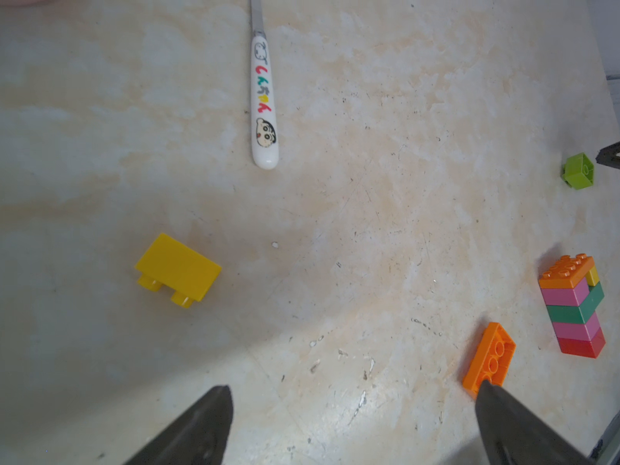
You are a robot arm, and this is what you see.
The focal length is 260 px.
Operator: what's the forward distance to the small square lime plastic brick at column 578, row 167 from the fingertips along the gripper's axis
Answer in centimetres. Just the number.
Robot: 28.3
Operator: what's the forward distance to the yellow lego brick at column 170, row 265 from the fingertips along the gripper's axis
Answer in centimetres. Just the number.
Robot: 4.5
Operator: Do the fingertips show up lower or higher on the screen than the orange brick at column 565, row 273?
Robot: lower
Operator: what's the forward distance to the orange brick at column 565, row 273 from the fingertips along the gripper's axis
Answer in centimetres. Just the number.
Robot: 17.2
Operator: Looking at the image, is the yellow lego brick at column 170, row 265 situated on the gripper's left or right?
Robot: left
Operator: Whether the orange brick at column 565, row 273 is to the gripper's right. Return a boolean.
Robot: true
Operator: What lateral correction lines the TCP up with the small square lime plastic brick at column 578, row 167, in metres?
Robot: right by 0.298
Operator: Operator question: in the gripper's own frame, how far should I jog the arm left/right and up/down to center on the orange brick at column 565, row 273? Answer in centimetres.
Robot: right by 23.0 and down by 6.0
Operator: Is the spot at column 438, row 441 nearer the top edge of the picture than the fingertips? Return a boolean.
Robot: false
